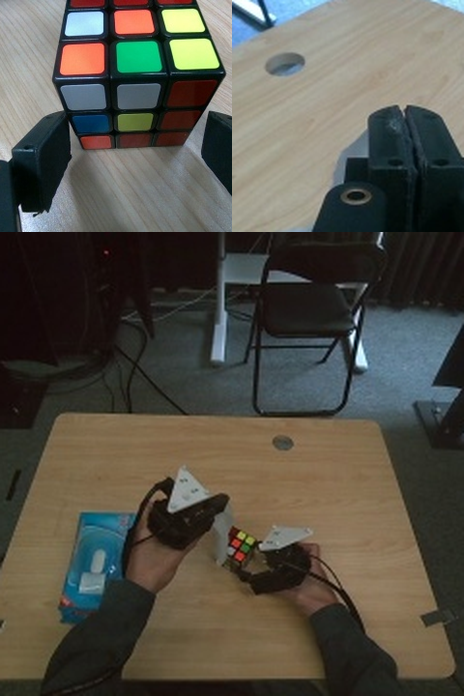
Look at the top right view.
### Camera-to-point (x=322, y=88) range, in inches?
16.7 in

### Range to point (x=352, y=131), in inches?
14.6 in

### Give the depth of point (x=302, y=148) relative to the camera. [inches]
14.2 in

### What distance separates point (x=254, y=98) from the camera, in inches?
16.5 in

